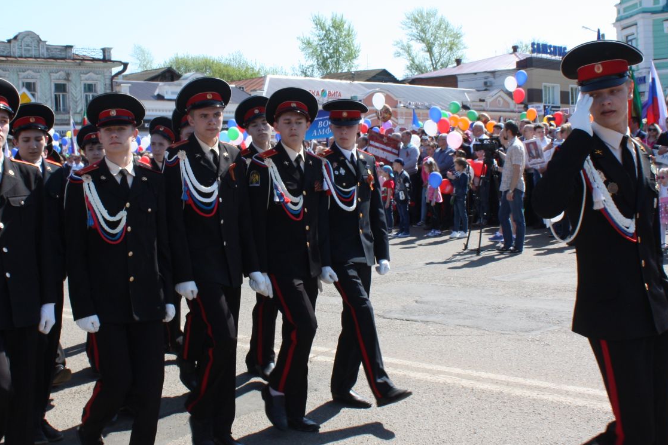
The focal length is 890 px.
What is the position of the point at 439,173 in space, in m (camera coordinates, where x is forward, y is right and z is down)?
(17.24, 2.02, -0.95)

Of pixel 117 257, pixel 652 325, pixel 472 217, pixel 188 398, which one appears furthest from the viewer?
pixel 472 217

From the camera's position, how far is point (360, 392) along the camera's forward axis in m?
6.61

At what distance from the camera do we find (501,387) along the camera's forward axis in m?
6.34

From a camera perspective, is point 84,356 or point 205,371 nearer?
point 205,371

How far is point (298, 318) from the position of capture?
5.70 meters

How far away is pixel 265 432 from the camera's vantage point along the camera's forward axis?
5.69m

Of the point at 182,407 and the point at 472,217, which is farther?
the point at 472,217

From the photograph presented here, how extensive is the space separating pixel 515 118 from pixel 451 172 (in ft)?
86.3

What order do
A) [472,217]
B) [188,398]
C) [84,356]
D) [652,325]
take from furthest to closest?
[472,217], [84,356], [188,398], [652,325]

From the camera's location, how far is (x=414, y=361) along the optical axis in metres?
7.27

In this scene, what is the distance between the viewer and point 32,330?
4496mm

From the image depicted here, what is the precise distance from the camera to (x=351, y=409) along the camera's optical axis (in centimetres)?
610

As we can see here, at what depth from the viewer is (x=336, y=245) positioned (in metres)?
6.09

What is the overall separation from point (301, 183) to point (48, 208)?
1830 mm

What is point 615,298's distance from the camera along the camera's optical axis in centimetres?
369

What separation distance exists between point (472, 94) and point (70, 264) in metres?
59.8

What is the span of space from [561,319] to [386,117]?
489 inches

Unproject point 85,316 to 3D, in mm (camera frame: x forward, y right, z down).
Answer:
(4597, -1304, 492)

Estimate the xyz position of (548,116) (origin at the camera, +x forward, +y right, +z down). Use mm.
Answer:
(20799, 4956, -2465)

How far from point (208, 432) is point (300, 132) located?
6.81 ft

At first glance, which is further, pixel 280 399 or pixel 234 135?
pixel 234 135

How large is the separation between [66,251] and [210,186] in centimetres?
109
